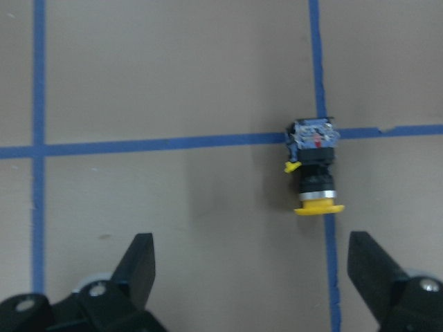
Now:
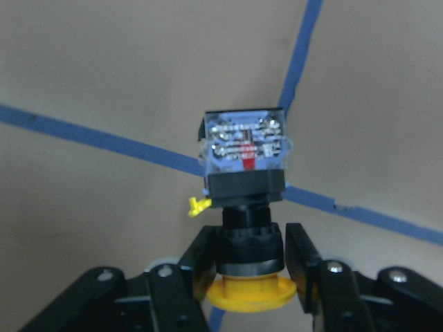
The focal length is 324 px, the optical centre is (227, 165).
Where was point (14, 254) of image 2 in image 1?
[185, 234]
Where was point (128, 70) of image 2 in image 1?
[213, 92]
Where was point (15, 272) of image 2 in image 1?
[189, 246]
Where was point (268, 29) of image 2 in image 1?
[288, 33]
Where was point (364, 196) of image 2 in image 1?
[398, 118]
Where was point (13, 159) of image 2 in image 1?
[164, 172]
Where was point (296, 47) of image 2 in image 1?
[310, 38]
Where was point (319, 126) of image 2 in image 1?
[346, 82]
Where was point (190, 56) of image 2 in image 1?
[246, 69]
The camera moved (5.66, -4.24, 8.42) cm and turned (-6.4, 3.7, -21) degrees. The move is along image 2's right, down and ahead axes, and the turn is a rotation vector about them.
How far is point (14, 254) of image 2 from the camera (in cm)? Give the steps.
Same point in image 1: (185, 234)
Lens distortion: small
Corrected for the turn = (185, 234) rotated by (6.4, -3.7, 21) degrees = (149, 175)
Disparity in x = 149 - 14 = 135 px
Pixels from centre = 149 - 227 = -78 px
Depth = (focal length × move right - pixels from centre × move ahead) / disparity = (324 × 5.66 - (-78) × 8.42) / 135 = (1833.84 - (-656.76)) / 135 = 2490.6 / 135 = 18.4 cm
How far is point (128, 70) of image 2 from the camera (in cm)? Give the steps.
Same point in image 1: (213, 92)
Lens distortion: small
Corrected for the turn = (213, 92) rotated by (6.4, -3.7, 21) degrees = (226, 49)
Disparity in x = 226 - 128 = 98 px
Pixels from centre = 226 - 227 = -1 px
Depth = (focal length × move right - pixels from centre × move ahead) / disparity = (324 × 5.66 - (-1) × 8.42) / 98 = (1833.84 - (-8.42)) / 98 = 1842.26 / 98 = 18.8 cm
